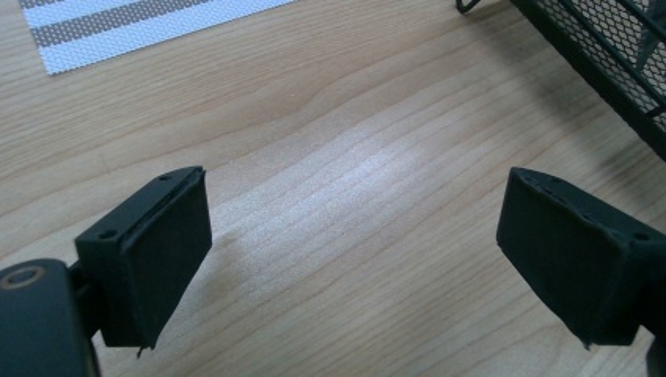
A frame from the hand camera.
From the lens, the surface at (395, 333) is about 12 cm away.
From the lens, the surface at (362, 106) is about 15 cm away.
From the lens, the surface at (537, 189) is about 8 cm away.
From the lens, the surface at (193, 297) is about 11 cm away.
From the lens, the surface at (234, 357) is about 11 cm away.
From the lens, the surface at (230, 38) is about 15 cm away.
